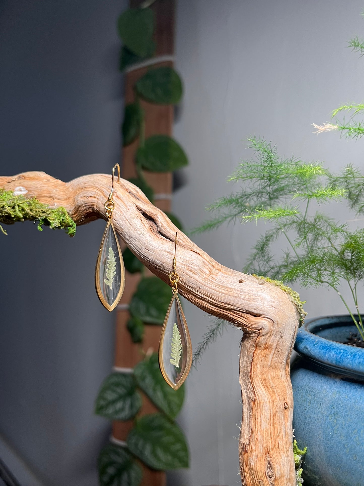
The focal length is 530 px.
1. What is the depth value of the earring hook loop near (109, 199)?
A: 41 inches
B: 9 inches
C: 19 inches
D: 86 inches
B
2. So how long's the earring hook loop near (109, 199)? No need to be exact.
1 inch
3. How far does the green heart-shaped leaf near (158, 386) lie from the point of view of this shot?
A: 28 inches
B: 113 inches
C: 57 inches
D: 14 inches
D
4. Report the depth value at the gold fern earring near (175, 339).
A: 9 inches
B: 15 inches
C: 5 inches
A
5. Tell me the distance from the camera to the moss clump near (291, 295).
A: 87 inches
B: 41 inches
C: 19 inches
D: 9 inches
D
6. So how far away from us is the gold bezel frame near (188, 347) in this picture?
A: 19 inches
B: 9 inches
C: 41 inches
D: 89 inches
B
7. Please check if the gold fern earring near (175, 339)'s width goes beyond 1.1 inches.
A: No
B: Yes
A
